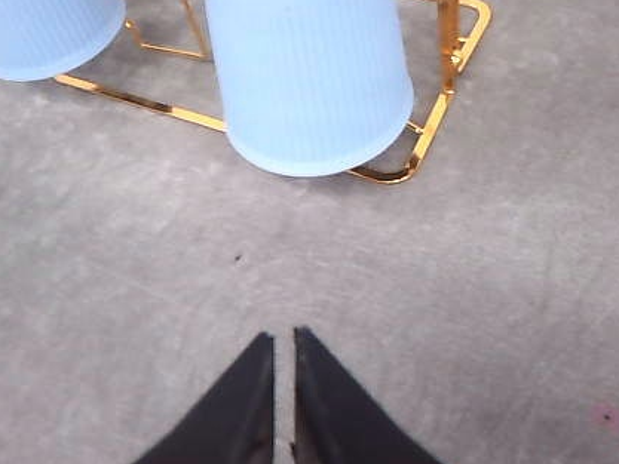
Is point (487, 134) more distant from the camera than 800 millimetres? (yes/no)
No
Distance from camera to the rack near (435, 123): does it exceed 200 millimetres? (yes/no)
Yes
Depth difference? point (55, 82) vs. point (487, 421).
138 millimetres
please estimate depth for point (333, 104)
246 millimetres
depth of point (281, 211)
313 millimetres
